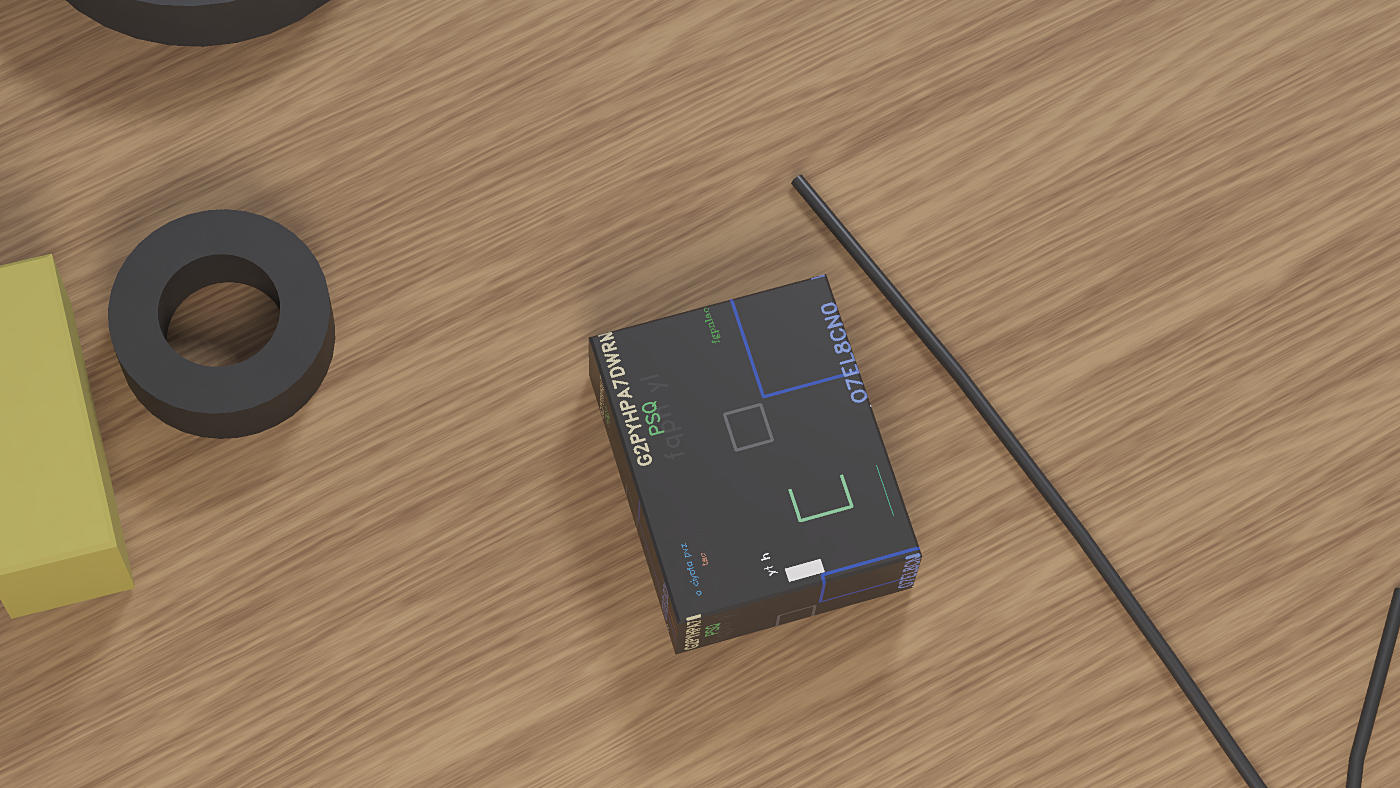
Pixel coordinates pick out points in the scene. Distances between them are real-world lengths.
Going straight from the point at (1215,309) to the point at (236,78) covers two hundred seventy-six millimetres.
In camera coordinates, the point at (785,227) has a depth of eight hundred eighty-four millimetres.
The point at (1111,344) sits eight hundred seventy-four millimetres from the camera.
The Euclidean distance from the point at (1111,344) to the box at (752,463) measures one hundred twelve millimetres.
